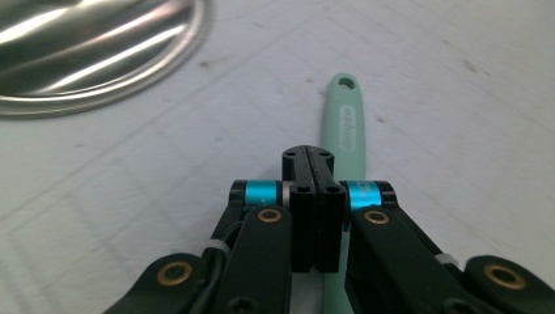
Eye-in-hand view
Q1. For this image, determine the depth of the mint-green utensil handle at pixel column 343, row 121. (in cm) Round it.
A1. Approx. 12 centimetres

Q2. whether pixel column 126, row 30 is farther from the viewer than pixel column 166, row 187
Write 1 for yes and 0 for no.
A2. 1

Q3. Distance, pixel column 3, row 101 to the mint-green utensil handle at pixel column 343, row 121 (cm)? Round it.
A3. Approx. 14 centimetres

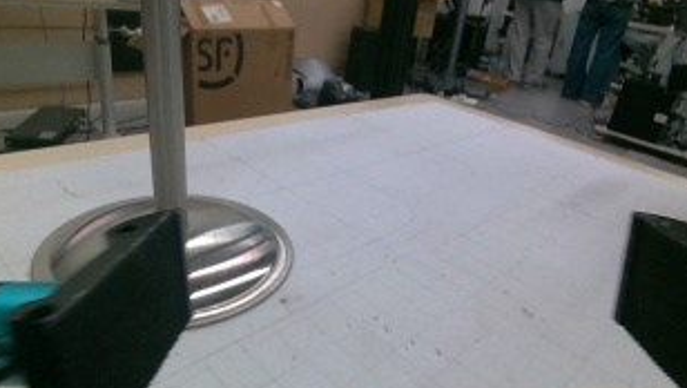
Q4. For this image, determine the depth of the metal stand at pixel column 226, row 253. (in cm) Round it.
A4. Approx. 30 centimetres

Q5. whether pixel column 235, row 250 is farther from the viewer than pixel column 68, row 161
Write 1 for yes and 0 for no.
A5. 0

Q6. Distance, pixel column 337, row 10 to the metal stand at pixel column 226, row 253 (cm)? Round it.
A6. Approx. 337 centimetres

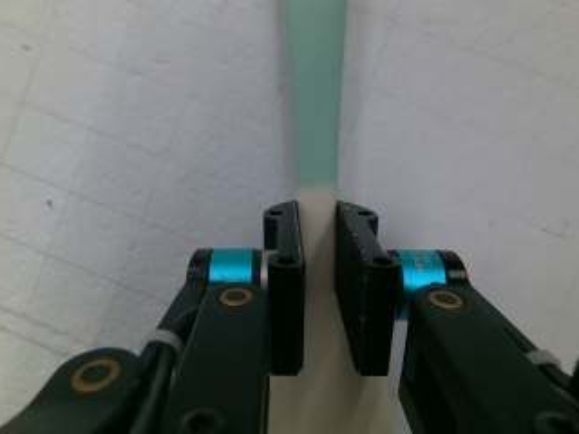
Q7. For this image, determine the depth of the green handle at pixel column 315, row 89. (in cm) Round it.
A7. Approx. 11 centimetres

Q8. Distance, the green handle at pixel column 315, row 89 to pixel column 183, row 20 (cm)? Round it.
A8. Approx. 4 centimetres

